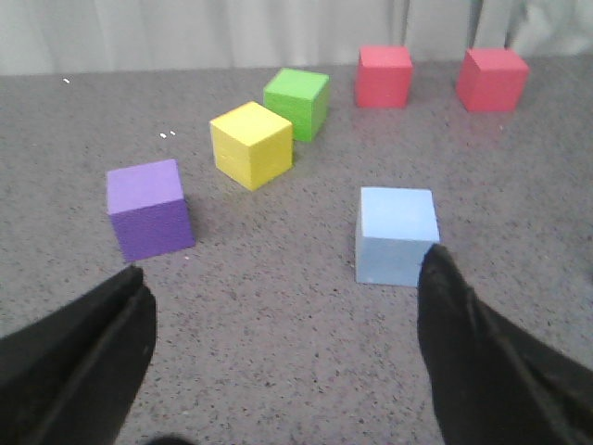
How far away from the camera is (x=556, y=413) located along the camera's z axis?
0.067 metres

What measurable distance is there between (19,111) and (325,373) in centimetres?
53.1

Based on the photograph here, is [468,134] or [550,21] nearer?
[468,134]

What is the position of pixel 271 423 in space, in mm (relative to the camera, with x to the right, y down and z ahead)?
(-17, 147, 304)

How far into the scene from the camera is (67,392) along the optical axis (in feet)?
0.240

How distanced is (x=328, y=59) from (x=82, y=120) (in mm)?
362

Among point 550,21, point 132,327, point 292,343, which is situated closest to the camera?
point 132,327

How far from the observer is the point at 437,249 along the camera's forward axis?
0.107m

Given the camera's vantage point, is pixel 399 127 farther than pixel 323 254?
Yes

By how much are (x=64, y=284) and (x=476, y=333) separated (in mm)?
385

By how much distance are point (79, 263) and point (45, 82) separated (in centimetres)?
38.5

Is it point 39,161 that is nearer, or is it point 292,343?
point 292,343

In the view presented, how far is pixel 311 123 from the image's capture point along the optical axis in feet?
1.724

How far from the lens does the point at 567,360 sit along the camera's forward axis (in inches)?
2.90

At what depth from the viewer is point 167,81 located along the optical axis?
0.665 m

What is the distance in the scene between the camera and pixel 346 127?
0.568 meters

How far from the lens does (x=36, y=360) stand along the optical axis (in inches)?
2.64

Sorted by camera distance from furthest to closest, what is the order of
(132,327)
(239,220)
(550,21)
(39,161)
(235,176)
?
1. (550,21)
2. (39,161)
3. (235,176)
4. (239,220)
5. (132,327)

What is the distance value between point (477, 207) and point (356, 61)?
0.347 meters

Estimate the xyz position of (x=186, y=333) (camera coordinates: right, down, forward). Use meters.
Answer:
(-0.086, 0.102, 0.354)

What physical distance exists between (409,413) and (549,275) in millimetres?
183

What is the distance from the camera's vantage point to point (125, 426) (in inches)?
11.92

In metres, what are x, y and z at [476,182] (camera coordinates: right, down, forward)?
(0.191, -0.021, 0.486)
